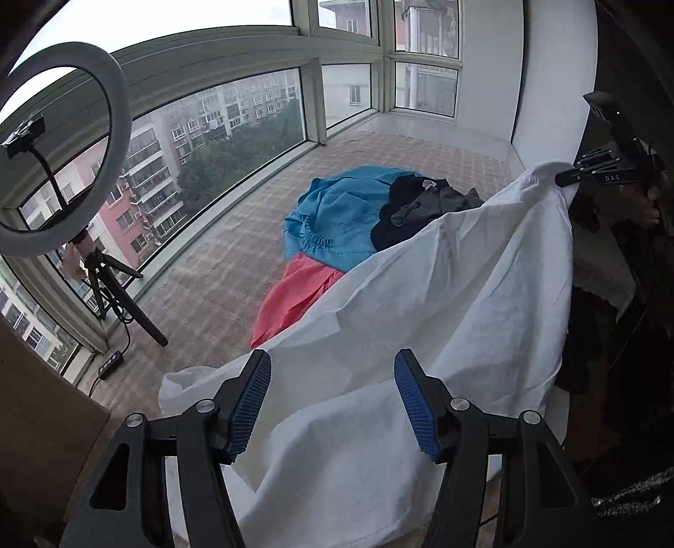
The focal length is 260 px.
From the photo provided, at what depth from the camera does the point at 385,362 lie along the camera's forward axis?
0.664 ft

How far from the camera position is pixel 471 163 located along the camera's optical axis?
727 mm

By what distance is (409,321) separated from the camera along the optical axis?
8.01 inches

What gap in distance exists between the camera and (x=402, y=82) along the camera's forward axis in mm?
1098

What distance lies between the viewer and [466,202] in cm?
40.2

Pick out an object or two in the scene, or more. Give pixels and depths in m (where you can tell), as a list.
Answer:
- wooden board (38, 421)
- white garment (421, 320): 0.205 m

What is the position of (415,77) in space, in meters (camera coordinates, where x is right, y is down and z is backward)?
(0.459, -1.137, -1.037)

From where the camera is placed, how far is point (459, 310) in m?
0.21

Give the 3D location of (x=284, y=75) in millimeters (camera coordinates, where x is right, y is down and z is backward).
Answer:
(-145, -637, -594)

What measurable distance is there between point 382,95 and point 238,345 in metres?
1.45

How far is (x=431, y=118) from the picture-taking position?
114.8cm

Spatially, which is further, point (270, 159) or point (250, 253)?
point (270, 159)

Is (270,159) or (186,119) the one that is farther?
(270,159)

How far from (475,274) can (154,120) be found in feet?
1.91

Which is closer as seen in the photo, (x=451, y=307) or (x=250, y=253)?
(x=451, y=307)

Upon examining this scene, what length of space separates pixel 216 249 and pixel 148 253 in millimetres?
161

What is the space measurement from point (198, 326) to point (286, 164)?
557 millimetres

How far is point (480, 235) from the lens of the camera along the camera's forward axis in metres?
0.21
